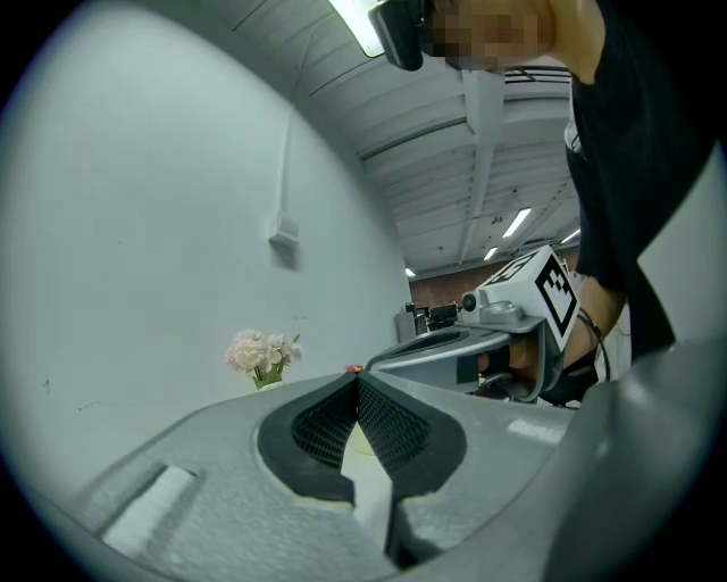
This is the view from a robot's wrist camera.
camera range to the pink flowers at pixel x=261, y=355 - 0.2 m
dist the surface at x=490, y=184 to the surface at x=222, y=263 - 3.0 m
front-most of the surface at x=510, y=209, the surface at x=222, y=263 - the surface at x=222, y=263
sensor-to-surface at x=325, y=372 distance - 0.5 m
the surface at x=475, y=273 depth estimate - 3.7 m
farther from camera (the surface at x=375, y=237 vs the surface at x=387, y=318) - the surface at x=375, y=237
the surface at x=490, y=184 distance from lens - 1.9 m
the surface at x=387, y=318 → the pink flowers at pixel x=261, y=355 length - 1.0 m
